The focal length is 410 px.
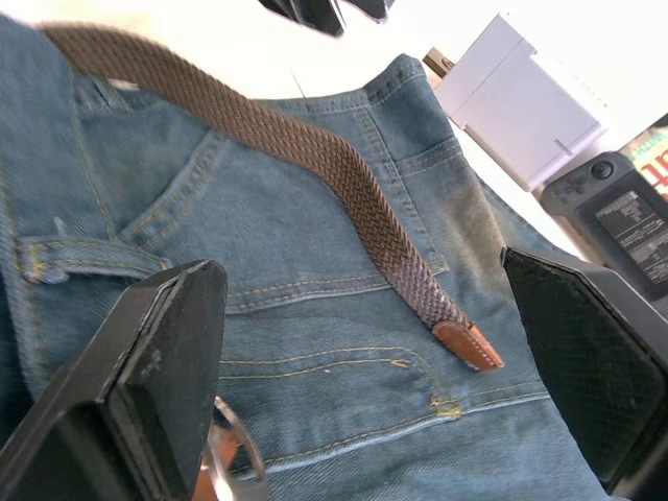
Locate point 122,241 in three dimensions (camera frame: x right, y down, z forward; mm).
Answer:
(-81, -3, 158)

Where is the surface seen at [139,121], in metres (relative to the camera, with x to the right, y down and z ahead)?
(-0.100, -0.065, 0.211)

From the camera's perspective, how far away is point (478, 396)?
218 mm

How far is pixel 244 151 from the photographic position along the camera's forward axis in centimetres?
25.0

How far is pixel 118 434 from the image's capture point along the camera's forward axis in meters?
0.06

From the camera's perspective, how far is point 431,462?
0.18m

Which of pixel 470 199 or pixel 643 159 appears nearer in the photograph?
pixel 470 199

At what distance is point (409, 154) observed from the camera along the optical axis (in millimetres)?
332

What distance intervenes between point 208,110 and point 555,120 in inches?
16.39

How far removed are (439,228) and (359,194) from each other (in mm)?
87

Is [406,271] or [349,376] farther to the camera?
[406,271]

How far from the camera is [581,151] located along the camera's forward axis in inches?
19.98

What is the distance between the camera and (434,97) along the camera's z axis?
315mm

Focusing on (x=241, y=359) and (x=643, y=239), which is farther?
(x=643, y=239)

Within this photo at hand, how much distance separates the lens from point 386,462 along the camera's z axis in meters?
0.17

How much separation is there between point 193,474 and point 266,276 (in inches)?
5.22

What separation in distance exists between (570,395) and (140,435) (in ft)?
0.24

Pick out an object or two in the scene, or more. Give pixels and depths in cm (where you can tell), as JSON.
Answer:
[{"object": "long brown braided belt", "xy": [312, 156], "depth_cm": 25.8}, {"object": "buckle", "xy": [235, 443]}]
